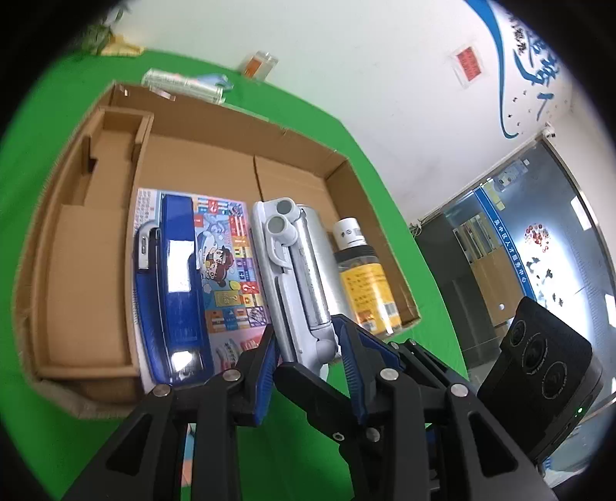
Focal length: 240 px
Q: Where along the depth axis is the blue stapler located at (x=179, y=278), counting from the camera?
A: 13.4 centimetres
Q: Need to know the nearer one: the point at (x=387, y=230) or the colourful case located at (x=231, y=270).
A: The colourful case located at (x=231, y=270)
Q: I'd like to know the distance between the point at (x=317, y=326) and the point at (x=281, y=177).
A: 34.6 centimetres
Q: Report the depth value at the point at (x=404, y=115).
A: 98.8 centimetres
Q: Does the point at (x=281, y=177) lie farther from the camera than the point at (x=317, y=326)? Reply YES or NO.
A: YES
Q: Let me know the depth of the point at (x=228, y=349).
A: 17.4 centimetres
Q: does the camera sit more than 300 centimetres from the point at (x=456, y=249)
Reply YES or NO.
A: NO
